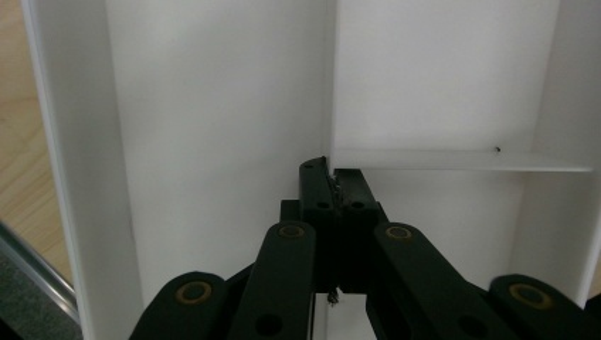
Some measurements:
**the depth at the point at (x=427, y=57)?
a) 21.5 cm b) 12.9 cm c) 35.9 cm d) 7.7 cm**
b)

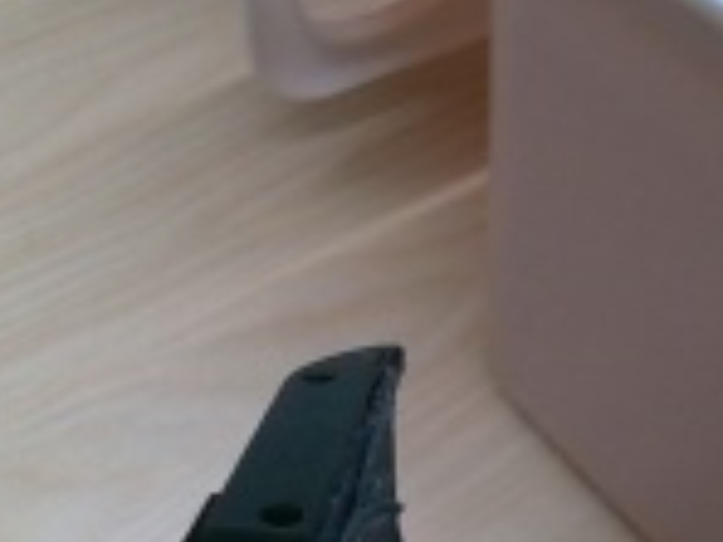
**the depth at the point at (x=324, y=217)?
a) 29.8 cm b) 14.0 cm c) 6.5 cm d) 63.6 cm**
a)

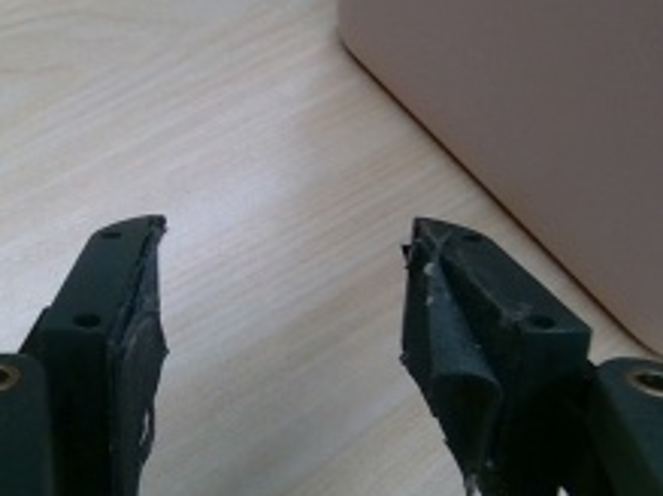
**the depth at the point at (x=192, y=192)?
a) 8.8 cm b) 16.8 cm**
b)

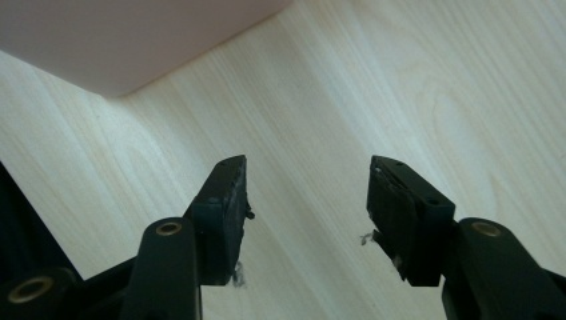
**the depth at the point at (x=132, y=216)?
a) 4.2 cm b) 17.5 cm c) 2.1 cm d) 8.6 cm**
b)

